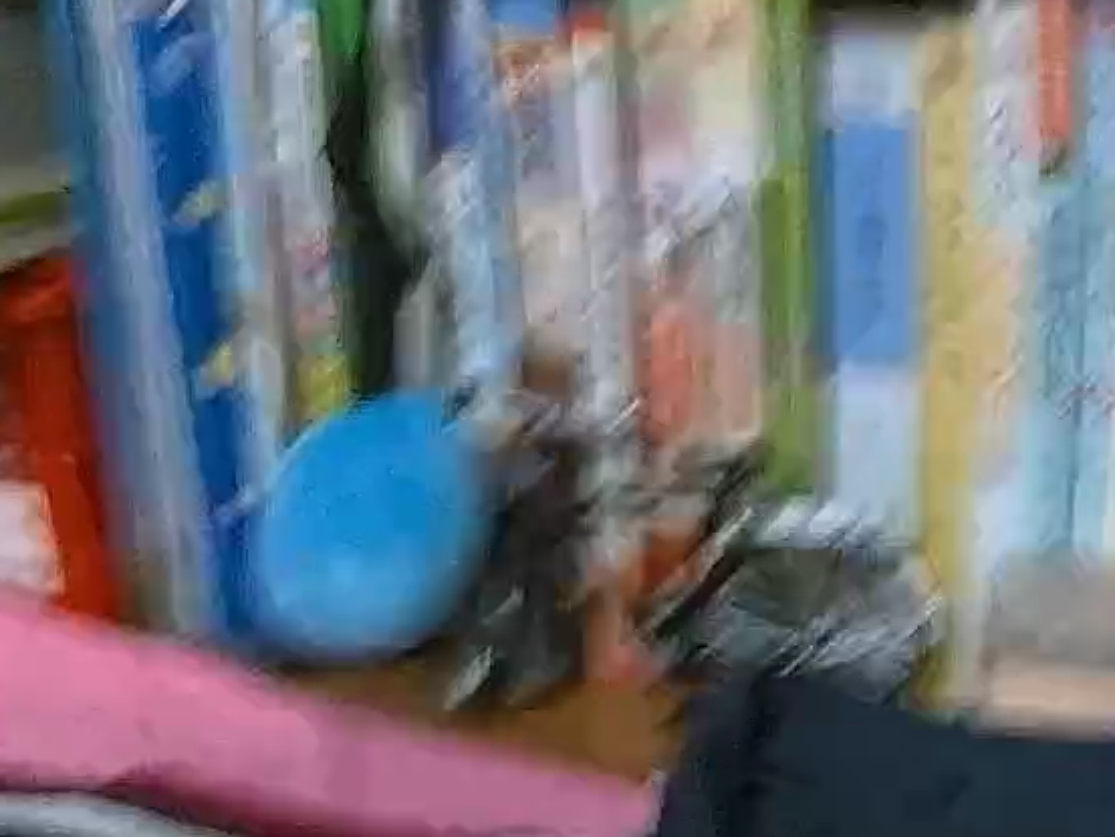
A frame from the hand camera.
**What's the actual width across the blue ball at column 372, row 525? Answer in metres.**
0.070 metres

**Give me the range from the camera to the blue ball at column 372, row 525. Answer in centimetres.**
41.2 centimetres

